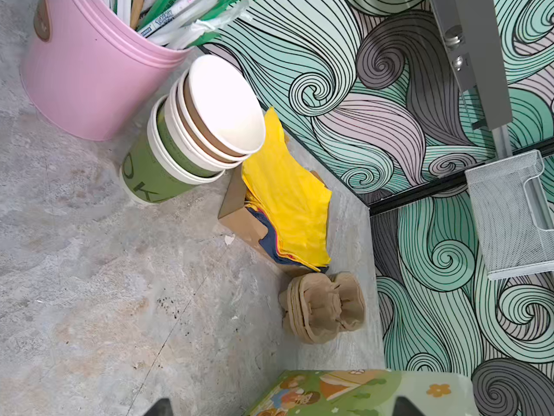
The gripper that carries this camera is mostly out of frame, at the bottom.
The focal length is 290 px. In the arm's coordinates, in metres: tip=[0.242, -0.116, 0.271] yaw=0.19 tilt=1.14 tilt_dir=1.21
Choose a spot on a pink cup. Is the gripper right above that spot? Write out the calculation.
Pink cup: pixel (93, 69)
Going straight down, the gripper lands at: (56, 389)
Gap right in the picture ≈ -0.060 m, ignoring height (the point only appears right of the landing spot because of the viewpoint)
Gap up in the picture ≈ 0.237 m
Picture right, in the arm's axes = (cos(yaw), sin(yaw)) = (cos(0.19), sin(0.19)) = (0.982, 0.189)
Picture up, in the arm's axes = (-sin(yaw), cos(yaw)) = (-0.189, 0.982)
Move = gap right × picture right + gap up × picture up = -0.060 × (0.982, 0.189) + 0.237 × (-0.189, 0.982) = (-0.104, 0.221) m
Goal = tip + move = (0.242, -0.116) + (-0.104, 0.221) = (0.138, 0.105) m
Distance to move = √((-0.104)² + 0.221²) = 0.244 m
Lined up (within 0.02 m)? 0.244 ≥ 0.02, so no
